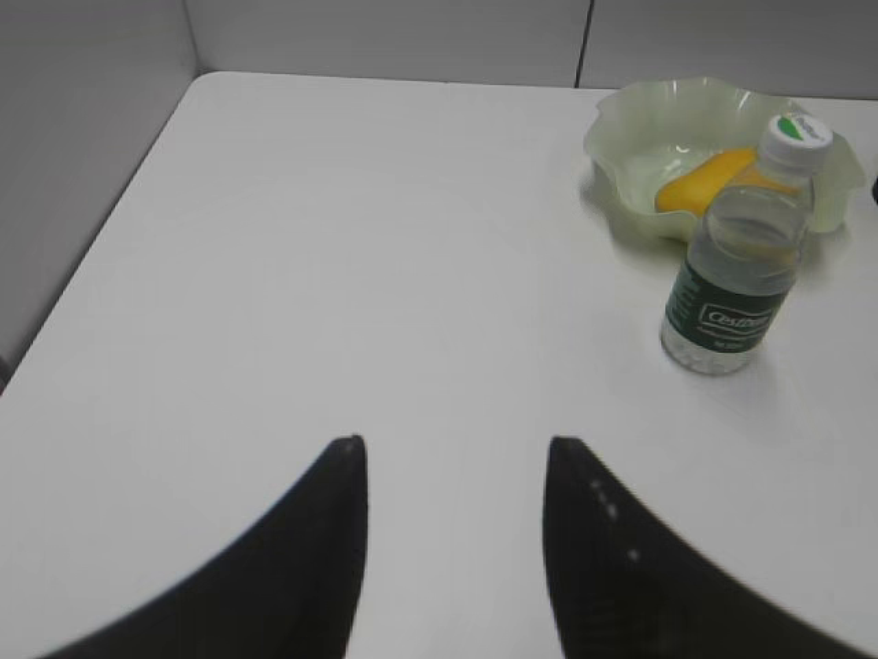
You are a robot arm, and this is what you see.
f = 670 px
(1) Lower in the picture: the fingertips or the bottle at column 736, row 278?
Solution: the fingertips
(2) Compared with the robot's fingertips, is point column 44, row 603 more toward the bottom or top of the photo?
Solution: bottom
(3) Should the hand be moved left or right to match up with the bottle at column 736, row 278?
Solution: right
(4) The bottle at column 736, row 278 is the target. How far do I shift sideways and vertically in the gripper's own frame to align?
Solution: right 16.5cm, down 5.1cm
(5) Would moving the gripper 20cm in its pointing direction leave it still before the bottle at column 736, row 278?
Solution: yes
